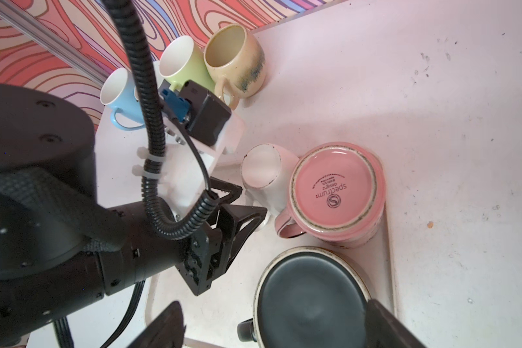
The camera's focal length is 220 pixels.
During a left-to-right gripper sweep in the camera's view, is the handle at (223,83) reached before or after the gripper's present spot? Before.
Would nudging the pink mug at (338,186) a little to the left in the camera's view make the gap between the pink mug at (338,186) and the gripper smaller or larger? Smaller.
Which way would a fan aimed from the handle at the pink mug at (338,186) push the air, left or right as seen by the camera? Right.
